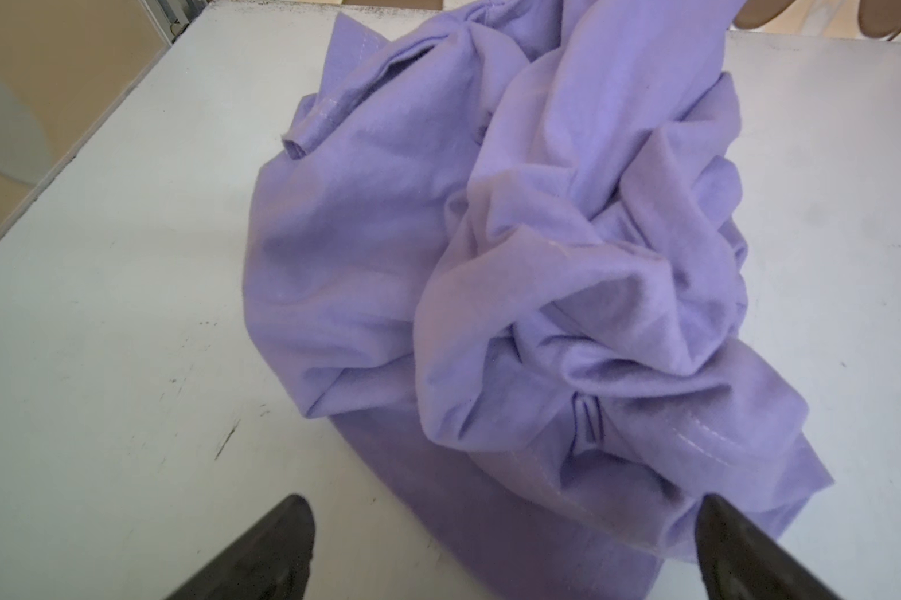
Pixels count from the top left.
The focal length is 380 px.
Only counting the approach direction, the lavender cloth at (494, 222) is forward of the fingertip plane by 4 centimetres.
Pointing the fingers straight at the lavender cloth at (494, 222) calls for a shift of 0 centimetres to the left and 6 centimetres up.
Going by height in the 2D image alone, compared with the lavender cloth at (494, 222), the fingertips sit lower.
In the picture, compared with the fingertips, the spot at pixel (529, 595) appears lower.
